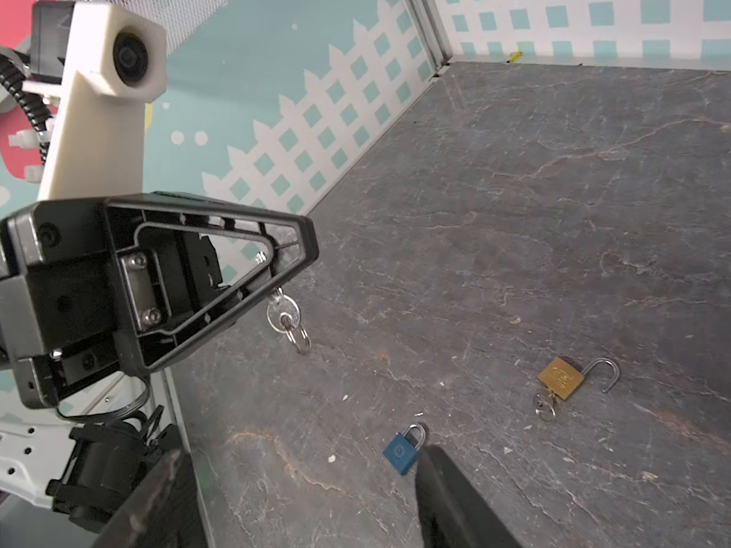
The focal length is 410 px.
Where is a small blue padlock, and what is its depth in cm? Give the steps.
Pixel: (401, 451)
Edge pixels: (393, 465), (422, 425)
Apparent size = sqrt((422 - 393)**2 + (465 - 425)**2) = 49 px
True size ~ 4.4 cm
Distance from the camera = focal length * true size / apparent size = 410 * 4.4 / 49 = 36.8 cm
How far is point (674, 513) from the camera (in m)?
0.259
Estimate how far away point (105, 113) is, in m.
0.170
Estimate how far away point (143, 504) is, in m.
0.074
